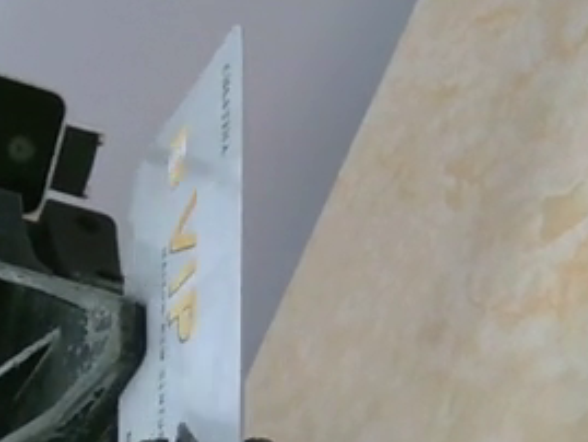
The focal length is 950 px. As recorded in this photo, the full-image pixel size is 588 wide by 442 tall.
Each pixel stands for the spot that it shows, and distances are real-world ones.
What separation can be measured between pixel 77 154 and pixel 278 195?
49.9 centimetres

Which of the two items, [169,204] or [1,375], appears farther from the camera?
[1,375]

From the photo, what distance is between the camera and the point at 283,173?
2.668 feet

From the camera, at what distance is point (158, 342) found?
0.166 meters

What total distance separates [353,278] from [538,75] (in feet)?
0.604

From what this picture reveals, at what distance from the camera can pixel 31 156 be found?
11.95 inches

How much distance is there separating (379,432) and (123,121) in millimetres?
372

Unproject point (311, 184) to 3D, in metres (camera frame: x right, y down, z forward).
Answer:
(0.013, -0.029, 0.821)

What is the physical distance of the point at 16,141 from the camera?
11.84 inches

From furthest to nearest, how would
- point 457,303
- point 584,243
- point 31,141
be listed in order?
1. point 457,303
2. point 584,243
3. point 31,141

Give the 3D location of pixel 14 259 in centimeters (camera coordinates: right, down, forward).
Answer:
(-7.1, 1.0, 23.4)

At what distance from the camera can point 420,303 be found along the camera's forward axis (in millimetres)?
540

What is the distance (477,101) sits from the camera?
1.954 ft

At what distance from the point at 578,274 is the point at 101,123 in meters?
0.455

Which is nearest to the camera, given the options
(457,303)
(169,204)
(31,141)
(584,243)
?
(169,204)

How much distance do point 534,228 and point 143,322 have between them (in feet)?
1.087

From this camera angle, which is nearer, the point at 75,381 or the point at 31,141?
the point at 75,381

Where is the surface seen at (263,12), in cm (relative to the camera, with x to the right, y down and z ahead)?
(-2.7, -17.1, 80.7)

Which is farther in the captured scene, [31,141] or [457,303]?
[457,303]

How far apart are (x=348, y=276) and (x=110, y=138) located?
0.243 meters

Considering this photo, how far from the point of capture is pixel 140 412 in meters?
0.167

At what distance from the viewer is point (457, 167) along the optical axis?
0.578 m

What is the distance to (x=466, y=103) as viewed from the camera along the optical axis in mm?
611
